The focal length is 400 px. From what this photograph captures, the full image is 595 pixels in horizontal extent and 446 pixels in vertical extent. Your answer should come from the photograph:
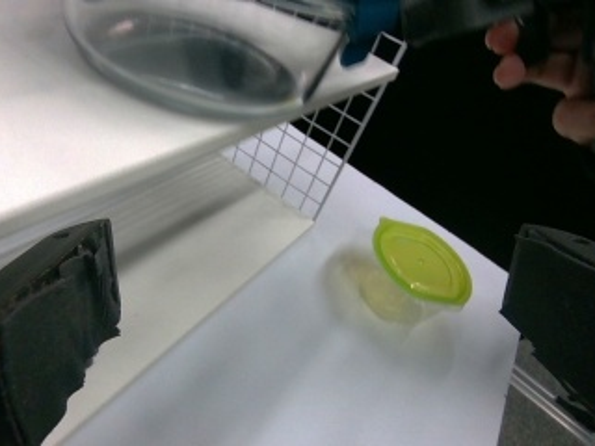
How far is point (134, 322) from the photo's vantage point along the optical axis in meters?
0.29

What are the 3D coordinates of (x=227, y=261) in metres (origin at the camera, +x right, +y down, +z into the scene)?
(-0.065, 0.035, 0.369)

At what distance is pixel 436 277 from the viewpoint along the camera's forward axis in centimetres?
38.9

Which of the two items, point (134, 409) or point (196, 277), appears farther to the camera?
point (196, 277)

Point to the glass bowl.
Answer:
[198, 56]

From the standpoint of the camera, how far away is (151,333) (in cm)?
29.1

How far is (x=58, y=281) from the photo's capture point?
0.07 meters

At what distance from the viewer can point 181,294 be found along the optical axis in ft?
1.06

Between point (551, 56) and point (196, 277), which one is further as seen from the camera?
point (196, 277)

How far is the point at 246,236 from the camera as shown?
0.40 m

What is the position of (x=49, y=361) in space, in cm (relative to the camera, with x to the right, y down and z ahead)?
(-4.0, 2.3, 6.3)

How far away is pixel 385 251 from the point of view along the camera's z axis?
0.39 metres

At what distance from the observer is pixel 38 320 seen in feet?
0.20

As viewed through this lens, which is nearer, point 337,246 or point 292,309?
point 292,309

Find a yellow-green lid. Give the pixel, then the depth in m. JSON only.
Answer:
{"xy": [421, 270], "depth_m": 0.391}

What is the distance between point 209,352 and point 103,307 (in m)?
0.25

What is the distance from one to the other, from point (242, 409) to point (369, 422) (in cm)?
10.3

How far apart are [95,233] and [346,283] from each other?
1.191ft

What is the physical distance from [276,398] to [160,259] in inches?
5.85
